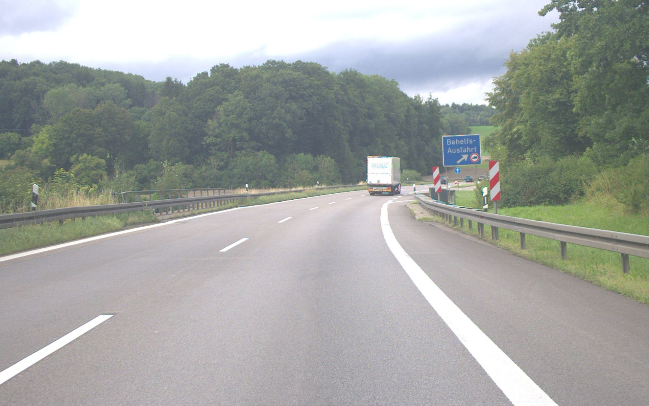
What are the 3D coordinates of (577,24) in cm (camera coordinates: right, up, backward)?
(726, 493, -3296)

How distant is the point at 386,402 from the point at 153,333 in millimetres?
3881

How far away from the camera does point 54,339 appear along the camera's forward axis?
11.0 meters

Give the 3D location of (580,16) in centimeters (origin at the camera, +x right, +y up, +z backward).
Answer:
(740, 518, -3318)

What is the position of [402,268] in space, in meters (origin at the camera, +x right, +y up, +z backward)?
(1.42, -1.22, -20.59)

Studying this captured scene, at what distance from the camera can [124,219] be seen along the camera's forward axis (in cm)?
3503

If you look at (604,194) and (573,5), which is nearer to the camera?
(573,5)

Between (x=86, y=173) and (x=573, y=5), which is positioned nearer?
(x=573, y=5)

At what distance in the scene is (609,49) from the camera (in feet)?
93.4

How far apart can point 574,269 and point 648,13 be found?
12821mm

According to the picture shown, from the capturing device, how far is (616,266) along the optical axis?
64.0 feet

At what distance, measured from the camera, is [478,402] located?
26.9 feet

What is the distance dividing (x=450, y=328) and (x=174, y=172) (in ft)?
187

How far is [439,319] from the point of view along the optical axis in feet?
42.7

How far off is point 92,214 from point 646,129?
609 inches

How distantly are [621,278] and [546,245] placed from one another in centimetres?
969

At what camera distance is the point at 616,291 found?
16009mm

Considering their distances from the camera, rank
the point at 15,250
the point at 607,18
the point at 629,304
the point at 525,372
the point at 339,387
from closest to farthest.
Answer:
1. the point at 339,387
2. the point at 525,372
3. the point at 629,304
4. the point at 15,250
5. the point at 607,18

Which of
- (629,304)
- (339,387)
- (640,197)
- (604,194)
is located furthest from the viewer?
(604,194)

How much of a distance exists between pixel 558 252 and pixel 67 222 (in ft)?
42.0

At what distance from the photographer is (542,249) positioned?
82.2 feet

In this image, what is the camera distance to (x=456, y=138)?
7601cm

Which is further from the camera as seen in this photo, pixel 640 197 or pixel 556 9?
pixel 640 197
